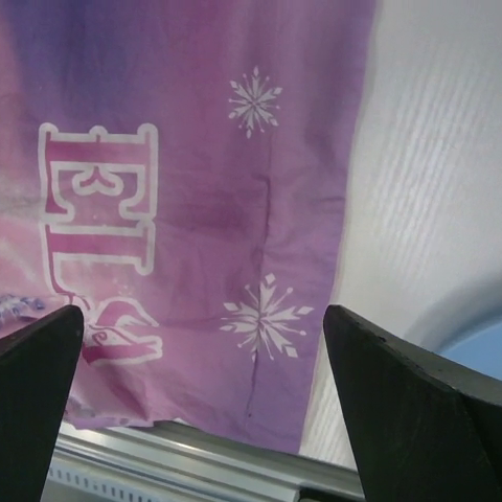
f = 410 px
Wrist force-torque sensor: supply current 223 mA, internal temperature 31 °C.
### Measure the sideways offset of the spot @ (191, 157) from the jaws. Answer in cm.
left by 0.8

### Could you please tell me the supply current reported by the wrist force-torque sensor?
The reported supply current is 223 mA.

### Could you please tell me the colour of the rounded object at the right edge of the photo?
The rounded object at the right edge is light blue.

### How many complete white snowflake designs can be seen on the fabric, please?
Two snowflakes.

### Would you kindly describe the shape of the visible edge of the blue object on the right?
Its visible edge is curved.

